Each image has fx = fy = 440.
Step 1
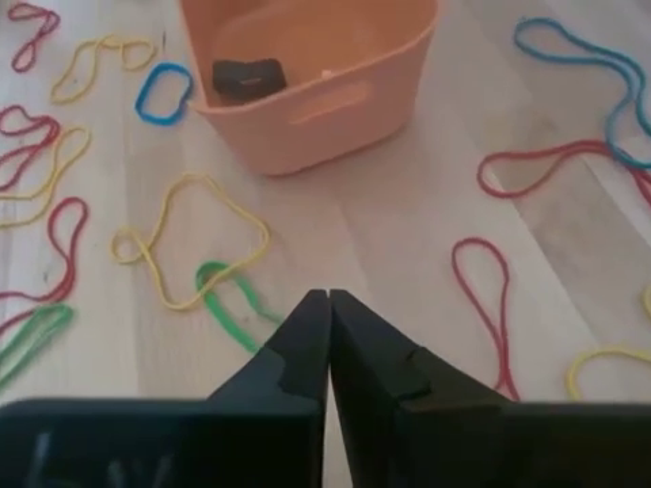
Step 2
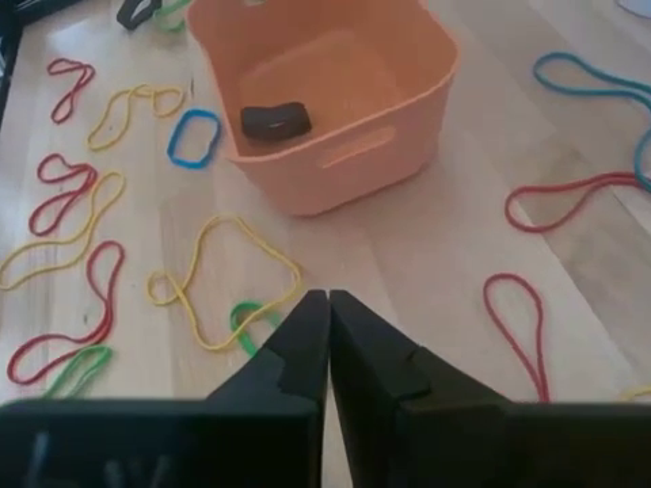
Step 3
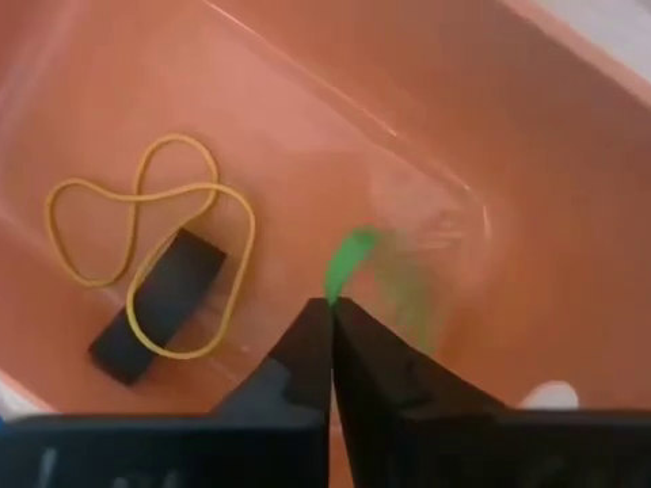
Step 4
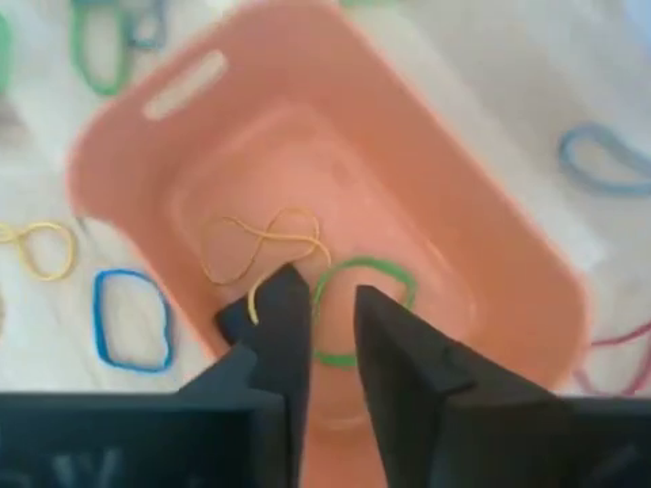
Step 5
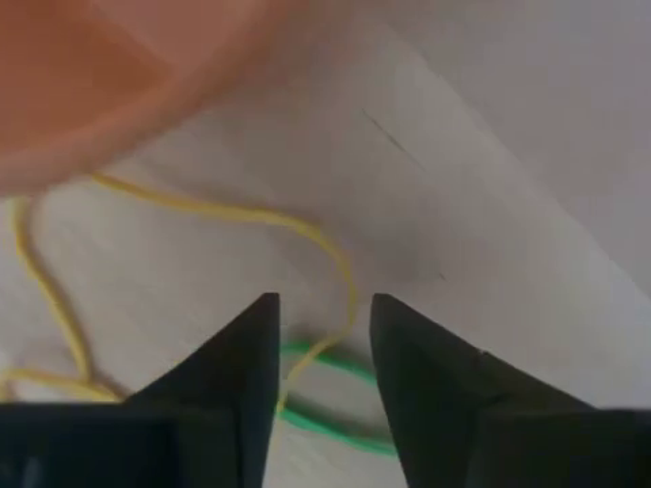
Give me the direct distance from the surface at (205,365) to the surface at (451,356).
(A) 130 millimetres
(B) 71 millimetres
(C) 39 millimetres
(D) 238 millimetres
(C) 39 millimetres
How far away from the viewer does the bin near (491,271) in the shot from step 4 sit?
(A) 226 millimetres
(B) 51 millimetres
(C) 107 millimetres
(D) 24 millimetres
(A) 226 millimetres
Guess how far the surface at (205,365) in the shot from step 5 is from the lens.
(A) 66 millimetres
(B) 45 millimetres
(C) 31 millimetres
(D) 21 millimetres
(A) 66 millimetres
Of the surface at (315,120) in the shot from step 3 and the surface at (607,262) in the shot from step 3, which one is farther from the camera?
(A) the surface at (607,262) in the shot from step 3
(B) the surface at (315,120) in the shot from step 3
(B) the surface at (315,120) in the shot from step 3
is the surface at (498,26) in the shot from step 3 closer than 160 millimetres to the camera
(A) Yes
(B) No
(A) Yes
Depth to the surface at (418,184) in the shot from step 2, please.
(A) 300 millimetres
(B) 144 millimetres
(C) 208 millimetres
(A) 300 millimetres
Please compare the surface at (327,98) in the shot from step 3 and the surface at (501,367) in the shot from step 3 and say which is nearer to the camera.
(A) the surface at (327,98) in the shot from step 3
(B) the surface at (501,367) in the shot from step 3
(B) the surface at (501,367) in the shot from step 3
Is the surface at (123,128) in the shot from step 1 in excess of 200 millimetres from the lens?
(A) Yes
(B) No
(A) Yes
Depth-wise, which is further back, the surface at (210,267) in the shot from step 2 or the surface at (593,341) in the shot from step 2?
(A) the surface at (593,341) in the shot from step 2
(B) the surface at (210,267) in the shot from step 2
(B) the surface at (210,267) in the shot from step 2
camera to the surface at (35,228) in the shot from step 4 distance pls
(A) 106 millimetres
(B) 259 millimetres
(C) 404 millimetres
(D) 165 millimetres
(B) 259 millimetres
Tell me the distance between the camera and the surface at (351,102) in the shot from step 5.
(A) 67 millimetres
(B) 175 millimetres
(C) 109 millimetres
(C) 109 millimetres
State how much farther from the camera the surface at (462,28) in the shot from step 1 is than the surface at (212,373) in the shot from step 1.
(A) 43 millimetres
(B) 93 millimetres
(B) 93 millimetres
